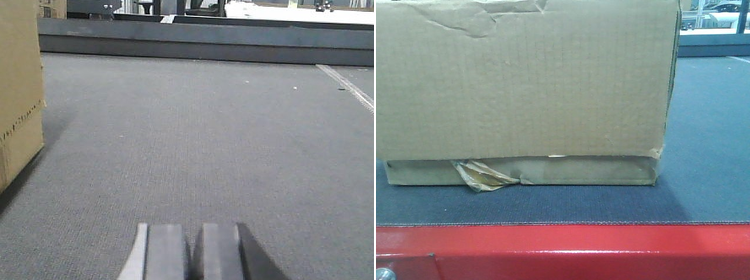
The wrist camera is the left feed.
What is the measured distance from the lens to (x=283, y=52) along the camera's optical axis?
991 mm

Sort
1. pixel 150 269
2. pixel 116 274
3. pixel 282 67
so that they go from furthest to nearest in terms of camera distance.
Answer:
pixel 282 67
pixel 116 274
pixel 150 269

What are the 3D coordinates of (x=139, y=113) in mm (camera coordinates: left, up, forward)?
(72, 40, 635)

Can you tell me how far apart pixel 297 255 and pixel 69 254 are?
7.15 inches

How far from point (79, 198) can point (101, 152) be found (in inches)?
4.15

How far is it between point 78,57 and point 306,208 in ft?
2.421

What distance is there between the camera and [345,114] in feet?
2.144

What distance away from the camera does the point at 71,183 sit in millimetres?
432

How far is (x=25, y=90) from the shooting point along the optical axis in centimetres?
43.7

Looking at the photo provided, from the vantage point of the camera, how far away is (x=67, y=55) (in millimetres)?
982

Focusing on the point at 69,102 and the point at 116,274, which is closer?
the point at 116,274

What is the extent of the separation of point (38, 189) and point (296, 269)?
0.257m

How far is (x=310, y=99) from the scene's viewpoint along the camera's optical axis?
2.376 ft

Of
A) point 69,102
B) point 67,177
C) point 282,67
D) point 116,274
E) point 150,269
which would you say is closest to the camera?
point 150,269

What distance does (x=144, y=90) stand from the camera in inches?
29.31

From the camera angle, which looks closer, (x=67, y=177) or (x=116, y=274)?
(x=116, y=274)

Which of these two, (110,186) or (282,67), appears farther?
(282,67)

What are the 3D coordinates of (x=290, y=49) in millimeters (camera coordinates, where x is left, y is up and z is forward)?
(-244, 214, 987)

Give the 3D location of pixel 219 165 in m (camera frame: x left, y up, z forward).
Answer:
(-0.037, -0.030, 0.482)

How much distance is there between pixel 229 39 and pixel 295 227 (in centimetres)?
68.0

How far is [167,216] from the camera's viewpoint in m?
0.396

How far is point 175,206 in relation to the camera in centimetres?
39.9

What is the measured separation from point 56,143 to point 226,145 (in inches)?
8.45
